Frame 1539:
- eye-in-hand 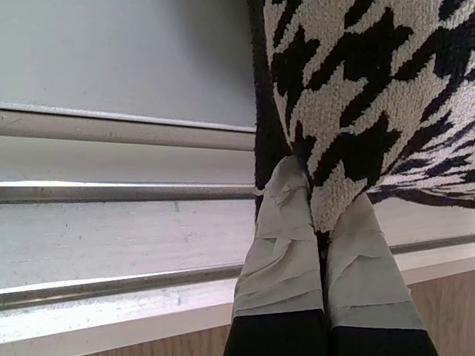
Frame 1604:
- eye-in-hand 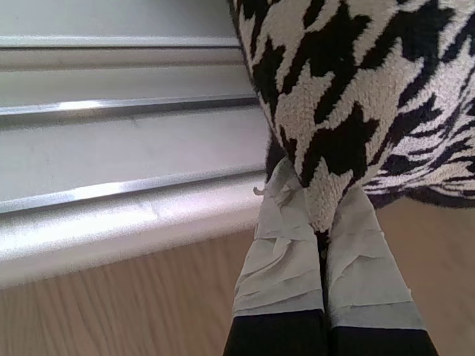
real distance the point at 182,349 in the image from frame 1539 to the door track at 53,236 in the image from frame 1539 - 143 mm.
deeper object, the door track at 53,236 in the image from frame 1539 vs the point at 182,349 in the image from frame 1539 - The point at 182,349 in the image from frame 1539.
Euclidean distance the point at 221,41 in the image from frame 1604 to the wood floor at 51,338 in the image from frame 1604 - 213 mm.
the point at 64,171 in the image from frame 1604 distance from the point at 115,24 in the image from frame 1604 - 77 mm.
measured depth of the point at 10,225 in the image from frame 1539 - 164 mm.
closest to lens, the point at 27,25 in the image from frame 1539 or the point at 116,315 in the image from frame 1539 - The point at 27,25 in the image from frame 1539.
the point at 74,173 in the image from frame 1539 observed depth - 175 mm.
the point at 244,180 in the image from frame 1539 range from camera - 218 mm.
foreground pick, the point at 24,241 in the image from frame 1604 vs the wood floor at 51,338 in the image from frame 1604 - The point at 24,241 in the image from frame 1604.
